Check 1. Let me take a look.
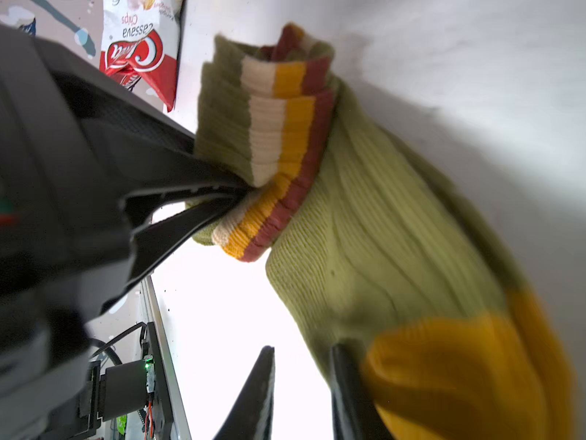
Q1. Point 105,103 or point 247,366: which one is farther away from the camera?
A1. Point 247,366

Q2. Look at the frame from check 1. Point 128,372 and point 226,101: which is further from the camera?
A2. Point 128,372

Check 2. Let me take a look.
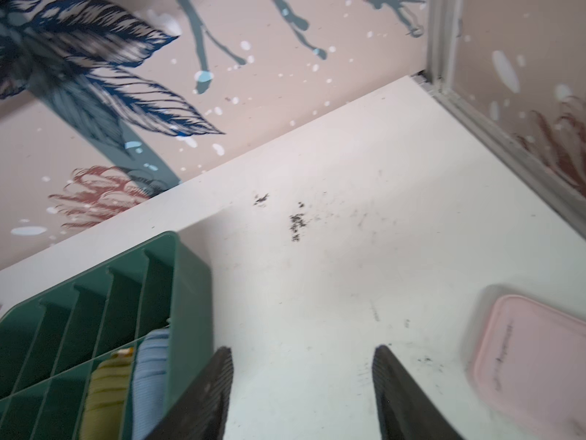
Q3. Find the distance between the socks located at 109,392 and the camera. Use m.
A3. 0.261 m

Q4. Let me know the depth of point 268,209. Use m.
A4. 0.414 m

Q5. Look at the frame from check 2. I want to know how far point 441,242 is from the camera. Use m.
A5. 0.285 m

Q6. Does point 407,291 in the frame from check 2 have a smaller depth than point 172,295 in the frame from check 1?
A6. Yep

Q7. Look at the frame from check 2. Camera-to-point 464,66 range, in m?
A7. 0.406 m

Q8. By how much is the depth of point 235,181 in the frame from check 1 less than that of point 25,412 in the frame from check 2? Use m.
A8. 0.211 m

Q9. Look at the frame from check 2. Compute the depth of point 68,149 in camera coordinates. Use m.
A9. 0.478 m

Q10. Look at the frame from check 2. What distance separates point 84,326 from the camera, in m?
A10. 0.359 m

